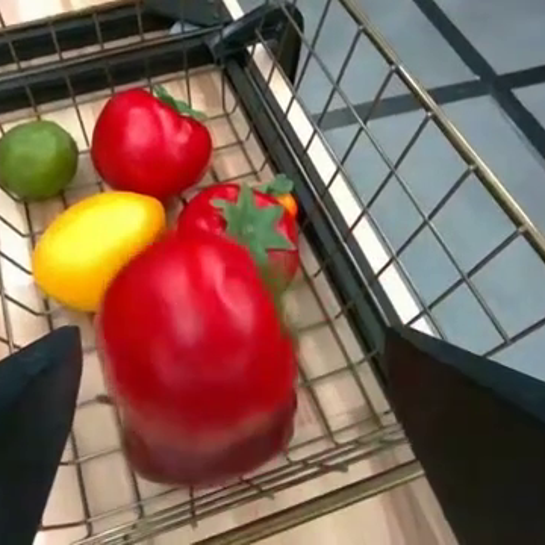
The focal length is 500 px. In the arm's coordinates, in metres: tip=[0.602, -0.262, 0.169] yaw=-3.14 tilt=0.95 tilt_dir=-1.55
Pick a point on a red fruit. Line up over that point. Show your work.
Red fruit: pixel (200, 356)
Going straight down, the gripper lands at: (234, 457)
Error right in the picture ≈ -0.012 m
Error up in the picture ≈ 0.026 m
Picture right, in the arm's axes = (cos(yaw), sin(yaw)) = (cos(-3.14), sin(-3.14)) = (-1.000, -0.002)
Picture up, in the arm's axes = (-sin(yaw), cos(yaw)) = (0.002, -1.000)
Move = error right × picture right + error up × picture up = -0.012 × (-1.000, -0.002) + 0.026 × (0.002, -1.000) = (0.012, -0.026) m
New position = tip + move = (0.602, -0.262) + (0.012, -0.026) = (0.614, -0.288) m
Distance to move = √(0.012² + (-0.026)²) = 0.029 m
Lined up before moving (within 0.02 m)? 0.029 ≥ 0.02, so no
